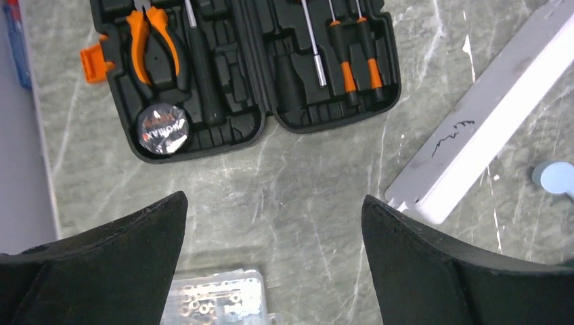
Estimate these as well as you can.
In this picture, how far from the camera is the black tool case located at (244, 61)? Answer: 30.8 centimeters
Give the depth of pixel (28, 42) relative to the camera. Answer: 32.3 centimeters
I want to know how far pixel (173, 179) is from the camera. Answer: 33.0 centimeters
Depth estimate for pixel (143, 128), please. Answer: 30.1 centimeters
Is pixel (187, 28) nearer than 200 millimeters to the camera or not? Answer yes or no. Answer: No
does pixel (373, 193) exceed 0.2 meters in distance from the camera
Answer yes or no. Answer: Yes
